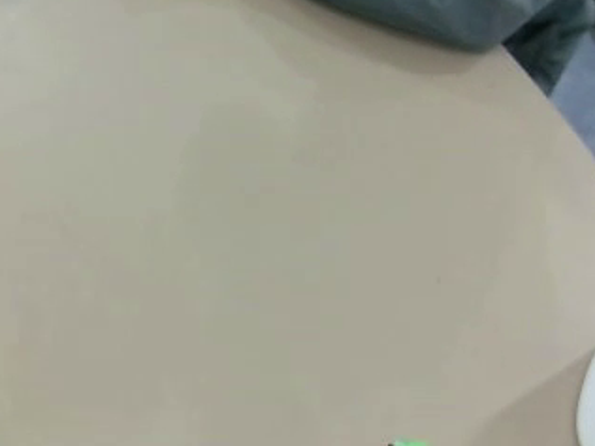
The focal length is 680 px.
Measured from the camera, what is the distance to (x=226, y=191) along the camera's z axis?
1.736ft

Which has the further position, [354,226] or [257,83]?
[257,83]

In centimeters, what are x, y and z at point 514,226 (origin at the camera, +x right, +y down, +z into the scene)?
(17.8, 0.1, 54.2)

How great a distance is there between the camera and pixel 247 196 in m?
0.53

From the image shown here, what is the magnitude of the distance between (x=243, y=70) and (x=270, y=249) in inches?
6.79

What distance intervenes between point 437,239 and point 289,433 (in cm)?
19.0

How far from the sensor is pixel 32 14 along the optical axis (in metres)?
0.60

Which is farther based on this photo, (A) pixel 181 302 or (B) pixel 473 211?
(B) pixel 473 211

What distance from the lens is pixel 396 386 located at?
1.543 ft

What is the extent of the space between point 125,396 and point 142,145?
0.20 metres

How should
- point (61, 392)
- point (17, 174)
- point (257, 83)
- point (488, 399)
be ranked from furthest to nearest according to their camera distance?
point (257, 83) > point (17, 174) > point (488, 399) > point (61, 392)

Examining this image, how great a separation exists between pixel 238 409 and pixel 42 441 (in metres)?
0.14

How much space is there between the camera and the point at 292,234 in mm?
517

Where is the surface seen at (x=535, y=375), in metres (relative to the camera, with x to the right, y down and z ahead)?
(0.181, 0.110, 0.485)

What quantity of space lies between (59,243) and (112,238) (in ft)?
0.13

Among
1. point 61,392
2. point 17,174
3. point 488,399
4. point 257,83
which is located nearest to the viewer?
point 61,392

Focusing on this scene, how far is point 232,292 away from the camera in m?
0.49

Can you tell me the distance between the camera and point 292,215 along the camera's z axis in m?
0.52

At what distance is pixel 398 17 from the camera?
59.7 centimetres

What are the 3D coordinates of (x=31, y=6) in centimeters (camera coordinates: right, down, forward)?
(-25.1, -21.4, 60.4)

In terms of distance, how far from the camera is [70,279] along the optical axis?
18.96 inches

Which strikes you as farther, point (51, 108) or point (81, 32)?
point (81, 32)

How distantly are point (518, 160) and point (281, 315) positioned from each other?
25.1cm
